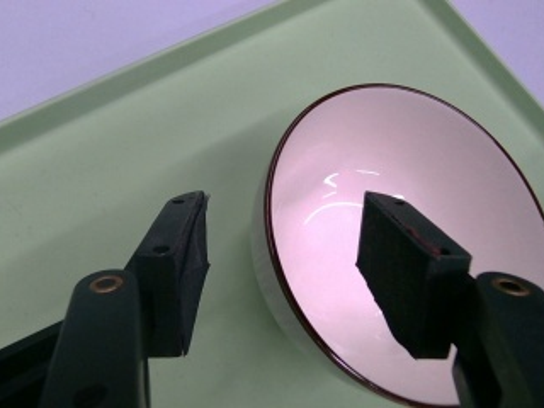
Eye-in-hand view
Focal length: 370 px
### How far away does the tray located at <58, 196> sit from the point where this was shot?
around 15.3 cm

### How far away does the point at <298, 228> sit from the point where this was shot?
around 17.2 cm

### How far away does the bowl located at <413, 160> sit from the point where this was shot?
around 17.1 cm

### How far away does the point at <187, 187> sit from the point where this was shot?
around 17.4 cm

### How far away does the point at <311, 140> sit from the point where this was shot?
around 15.4 cm

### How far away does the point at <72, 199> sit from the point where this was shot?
around 15.5 cm

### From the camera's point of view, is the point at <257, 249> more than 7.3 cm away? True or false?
true

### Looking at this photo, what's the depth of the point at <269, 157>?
around 19.5 cm

